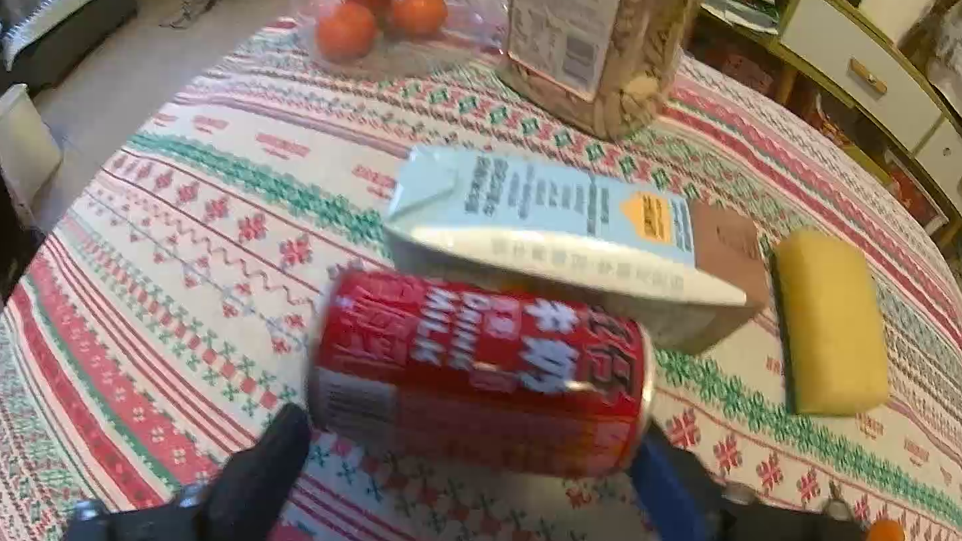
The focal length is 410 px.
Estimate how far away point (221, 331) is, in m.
0.144
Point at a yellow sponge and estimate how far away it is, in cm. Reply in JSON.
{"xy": [813, 304], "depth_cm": 13.1}
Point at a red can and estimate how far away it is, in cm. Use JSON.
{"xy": [430, 368], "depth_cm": 8.9}
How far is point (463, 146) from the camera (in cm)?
18.7
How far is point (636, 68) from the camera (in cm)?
16.7
